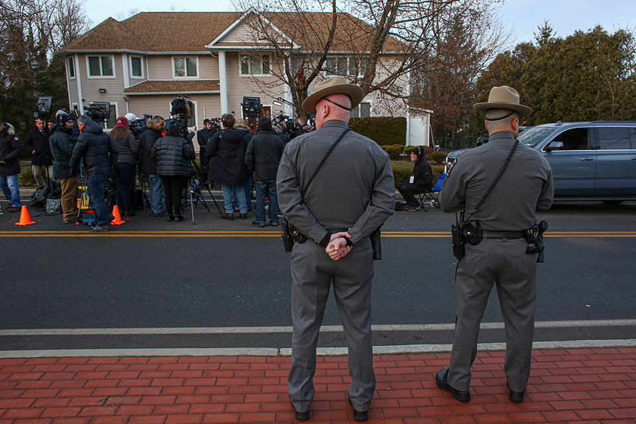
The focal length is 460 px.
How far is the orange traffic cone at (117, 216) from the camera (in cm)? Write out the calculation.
Edges: (115, 204), (115, 224)
Actual size ≈ 38.7 cm
Size in the image = 224 - 204 = 20 px
Depth = focal length × actual size / size in the image = 460 × 38.7 / 20 = 890.1 cm
